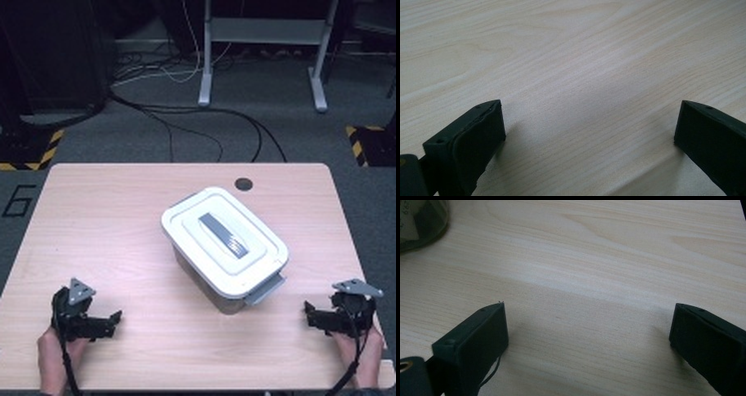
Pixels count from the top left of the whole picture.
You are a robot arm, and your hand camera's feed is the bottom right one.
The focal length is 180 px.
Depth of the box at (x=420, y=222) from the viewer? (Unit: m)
0.121
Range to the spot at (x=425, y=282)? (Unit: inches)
4.7
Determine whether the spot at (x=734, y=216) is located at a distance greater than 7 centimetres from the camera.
yes
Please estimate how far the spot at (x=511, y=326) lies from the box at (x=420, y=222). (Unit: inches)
3.8
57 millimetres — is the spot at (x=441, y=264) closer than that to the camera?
no
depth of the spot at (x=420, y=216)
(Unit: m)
0.119
